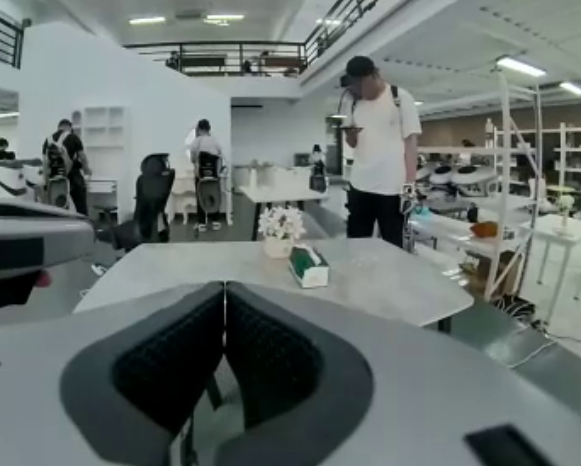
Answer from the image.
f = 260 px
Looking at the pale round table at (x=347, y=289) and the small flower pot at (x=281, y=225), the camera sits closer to the pale round table.
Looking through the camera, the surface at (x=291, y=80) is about 493 centimetres away.
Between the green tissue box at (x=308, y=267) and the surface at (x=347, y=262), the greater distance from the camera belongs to the surface at (x=347, y=262).
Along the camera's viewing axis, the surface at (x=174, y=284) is 79 centimetres out.
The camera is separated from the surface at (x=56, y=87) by 254 centimetres.
